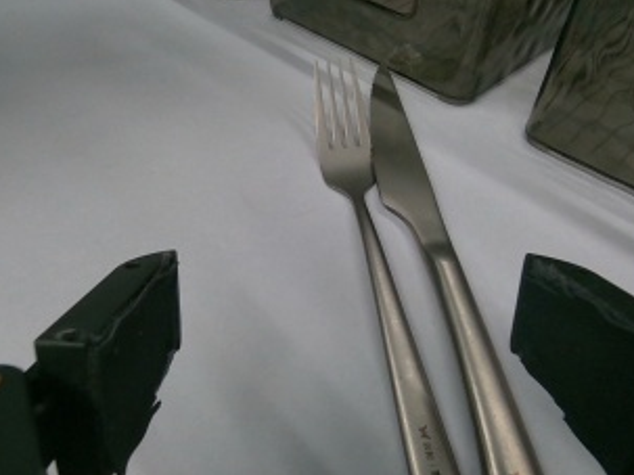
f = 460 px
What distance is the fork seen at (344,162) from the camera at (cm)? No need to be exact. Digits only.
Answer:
20
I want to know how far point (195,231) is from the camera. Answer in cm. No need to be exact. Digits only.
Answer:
17
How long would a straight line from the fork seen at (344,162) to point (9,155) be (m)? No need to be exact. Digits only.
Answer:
0.16
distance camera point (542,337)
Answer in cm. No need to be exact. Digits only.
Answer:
9
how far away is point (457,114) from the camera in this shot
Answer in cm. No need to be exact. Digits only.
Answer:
22
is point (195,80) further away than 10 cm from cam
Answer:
yes
